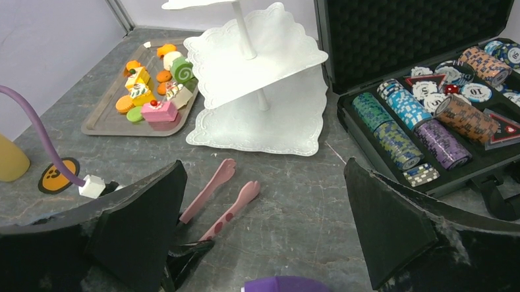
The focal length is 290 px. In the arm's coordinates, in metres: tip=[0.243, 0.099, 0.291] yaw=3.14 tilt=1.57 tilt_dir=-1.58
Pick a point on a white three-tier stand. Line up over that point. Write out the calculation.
White three-tier stand: at (256, 58)
Where the gripper would land: (307, 285)
Gap right in the image ≈ -0.044 m
Gap up in the image ≈ 0.311 m
Image right, in the arm's axes = (cos(yaw), sin(yaw)) = (cos(3.14), sin(3.14)) = (-1.000, 0.002)
Image up, in the arm's axes = (-sin(yaw), cos(yaw)) = (-0.002, -1.000)
Move = gap right × image right + gap up × image up = -0.044 × (-1.000, 0.002) + 0.311 × (-0.002, -1.000) = (0.043, -0.311) m
Target = tip + move = (0.243, 0.099) + (0.043, -0.311) = (0.286, -0.212) m
Distance to move = √(0.043² + (-0.311)²) = 0.314 m
Already lined up (within 0.02 m)? 0.314 ≥ 0.02, so no
